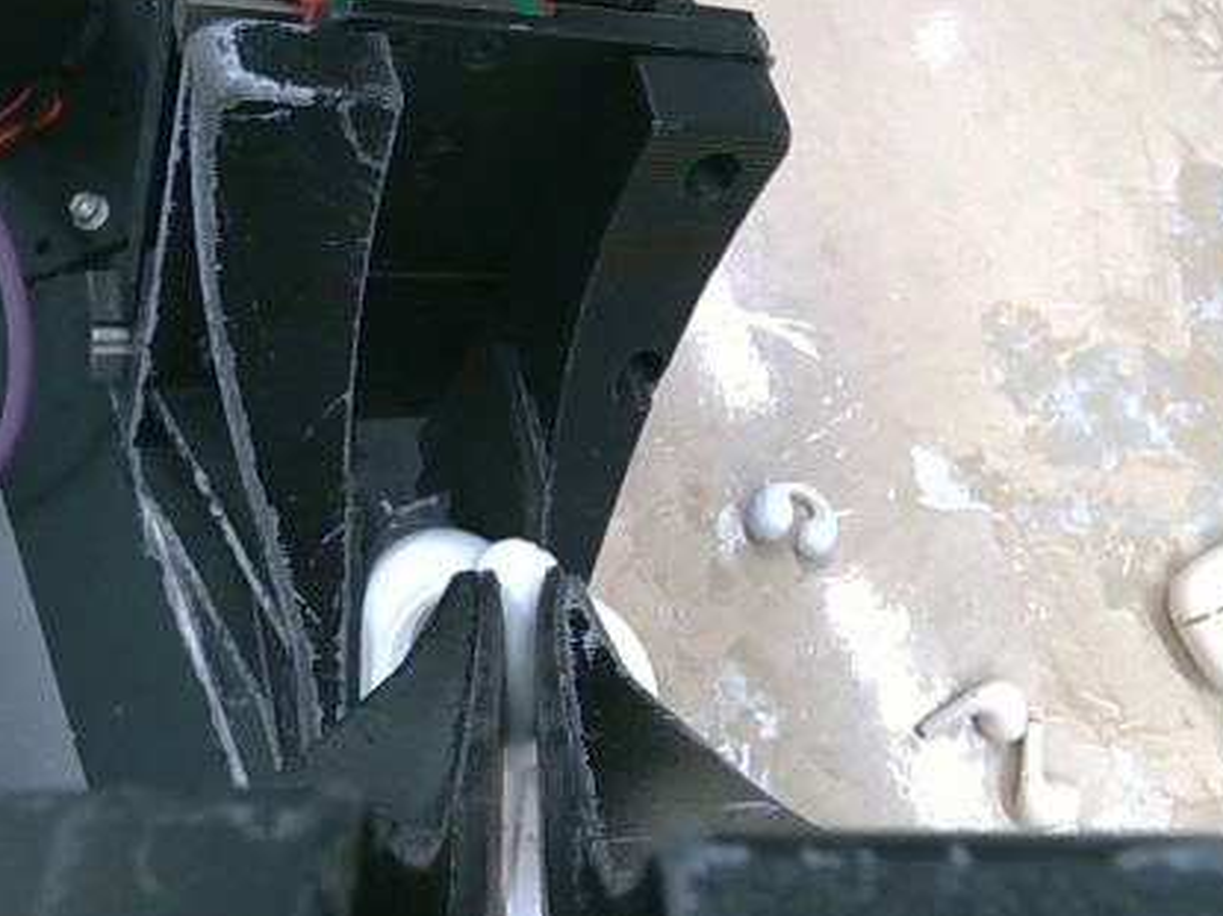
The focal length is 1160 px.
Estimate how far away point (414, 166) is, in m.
0.151
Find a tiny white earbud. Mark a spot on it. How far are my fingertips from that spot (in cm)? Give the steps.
Where the fingertips would meet: at (522, 599), depth ~ 14.9 cm
Tiny white earbud: at (776, 508), depth ~ 36.4 cm
Ahead = object depth - fingertip depth = 36.4 - 14.9 = 21.5 cm
Right of the fingertips ~ 7.8 cm
Down from the fingertips ~ -0.3 cm
Distance = sqrt(ahead**2 + right**2 + down**2) = sqrt(21.5**2 + 7.8**2 + (-0.3)**2) = 22.9 cm
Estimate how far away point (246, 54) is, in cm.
11.8
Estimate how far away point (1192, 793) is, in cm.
34.1
